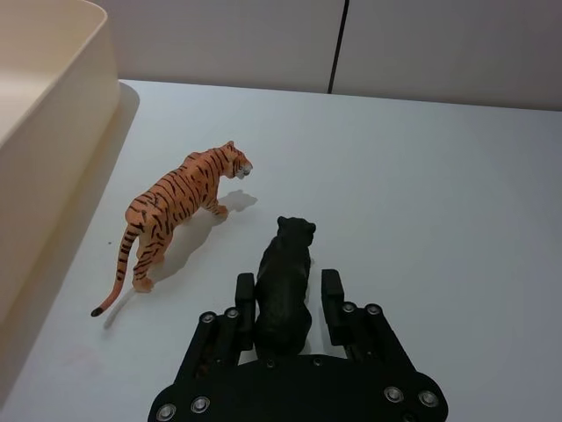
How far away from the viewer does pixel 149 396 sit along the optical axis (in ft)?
0.548

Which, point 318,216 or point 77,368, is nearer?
point 77,368

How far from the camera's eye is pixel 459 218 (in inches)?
10.91

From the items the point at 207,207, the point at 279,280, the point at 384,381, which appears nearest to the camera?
the point at 384,381

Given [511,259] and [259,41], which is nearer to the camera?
[511,259]

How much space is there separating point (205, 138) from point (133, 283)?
0.164 m

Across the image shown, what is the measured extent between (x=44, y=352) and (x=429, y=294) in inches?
8.88

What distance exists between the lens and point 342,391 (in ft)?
0.336

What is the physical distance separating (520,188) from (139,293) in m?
0.329

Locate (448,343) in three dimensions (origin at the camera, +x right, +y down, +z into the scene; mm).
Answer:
(98, 78, 202)

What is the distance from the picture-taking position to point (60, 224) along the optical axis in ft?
0.760

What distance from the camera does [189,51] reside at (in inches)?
14.57

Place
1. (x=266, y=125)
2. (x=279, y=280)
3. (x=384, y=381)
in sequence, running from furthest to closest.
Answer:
(x=266, y=125) > (x=279, y=280) > (x=384, y=381)

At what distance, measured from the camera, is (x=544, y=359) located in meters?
0.201

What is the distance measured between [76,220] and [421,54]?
0.381m

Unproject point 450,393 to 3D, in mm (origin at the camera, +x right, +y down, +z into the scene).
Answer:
(89, 97, 181)

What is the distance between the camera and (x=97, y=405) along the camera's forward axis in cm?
16.2

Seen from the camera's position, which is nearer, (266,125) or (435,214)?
(435,214)

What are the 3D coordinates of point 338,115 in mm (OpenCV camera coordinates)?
(60, -103, 372)

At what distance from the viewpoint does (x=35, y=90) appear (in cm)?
33.9

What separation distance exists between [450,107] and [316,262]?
29.4cm

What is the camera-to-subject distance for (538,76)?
1.364 ft

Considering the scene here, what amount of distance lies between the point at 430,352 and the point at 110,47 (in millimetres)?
333
